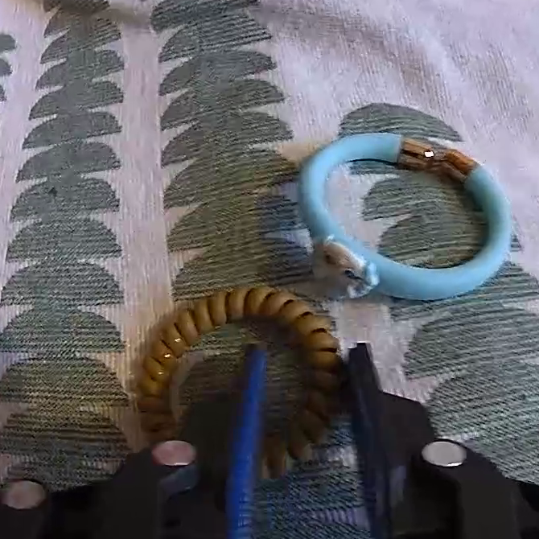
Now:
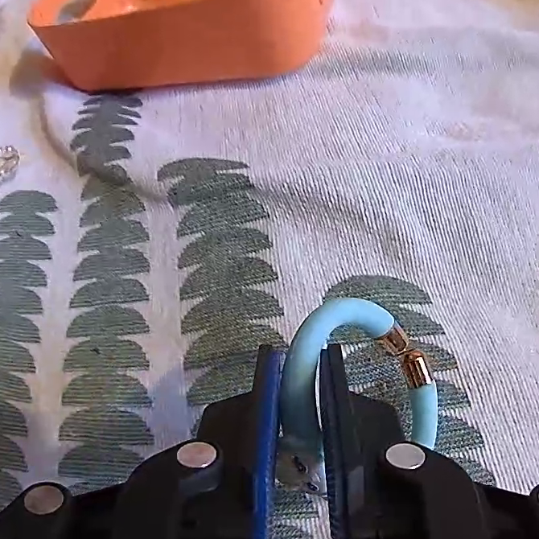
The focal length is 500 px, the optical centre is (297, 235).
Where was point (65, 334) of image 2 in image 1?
[16, 178]
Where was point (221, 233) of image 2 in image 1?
[213, 56]
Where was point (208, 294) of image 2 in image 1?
[196, 120]
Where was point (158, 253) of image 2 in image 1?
[135, 80]
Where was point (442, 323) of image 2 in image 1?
[478, 162]
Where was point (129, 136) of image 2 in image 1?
out of view
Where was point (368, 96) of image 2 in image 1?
out of view
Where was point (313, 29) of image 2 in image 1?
out of view
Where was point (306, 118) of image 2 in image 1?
out of view
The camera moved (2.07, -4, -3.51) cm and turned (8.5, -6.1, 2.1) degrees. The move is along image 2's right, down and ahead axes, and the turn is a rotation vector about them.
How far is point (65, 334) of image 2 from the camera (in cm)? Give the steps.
In image 1: (16, 178)
Lens distortion: too large to triangulate
Depth by eye ≈ 22.1 cm
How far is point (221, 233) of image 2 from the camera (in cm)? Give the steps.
In image 1: (213, 56)
Lens distortion: too large to triangulate
Depth by eye ≈ 23.0 cm
